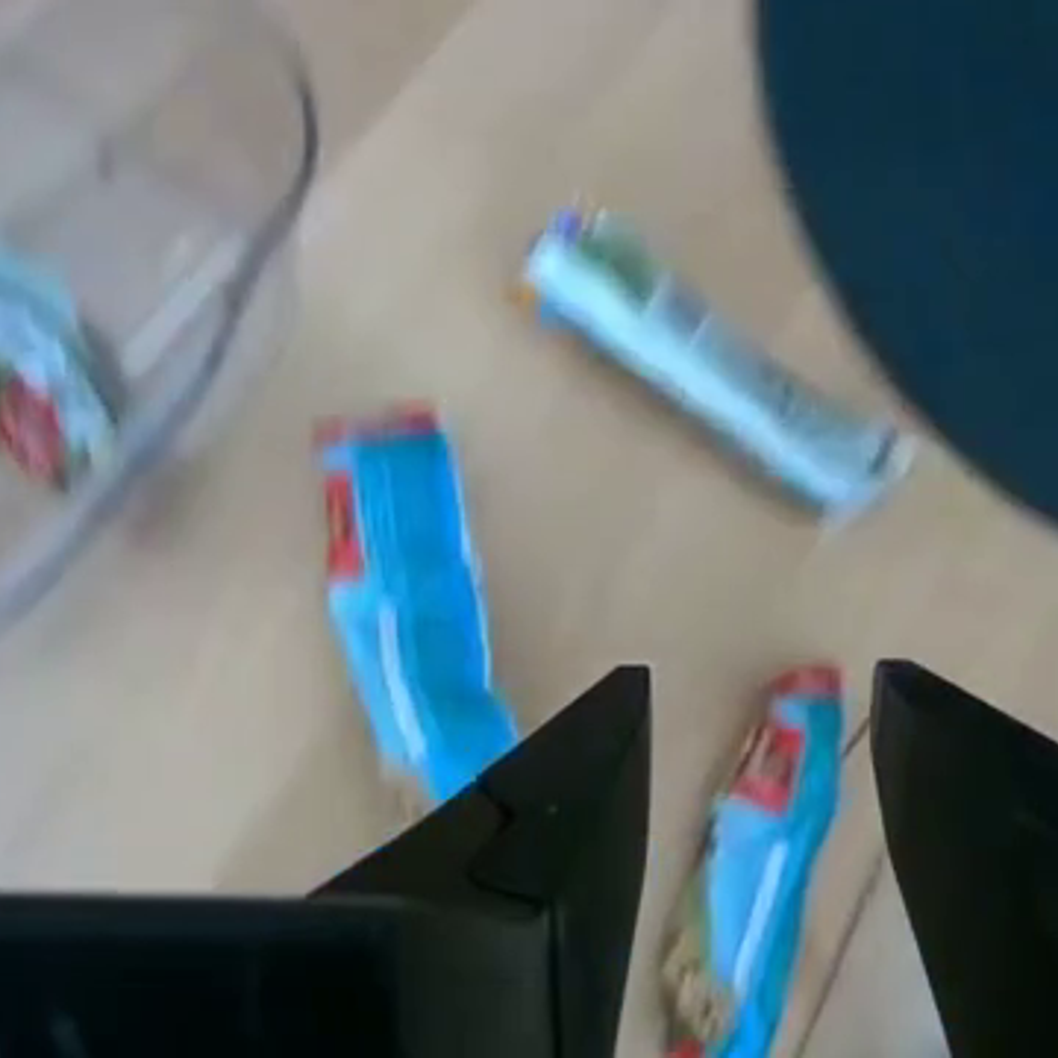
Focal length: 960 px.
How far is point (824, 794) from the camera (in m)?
0.293
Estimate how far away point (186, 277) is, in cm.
27.3
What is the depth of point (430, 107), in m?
0.297
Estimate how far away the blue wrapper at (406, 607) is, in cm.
25.6
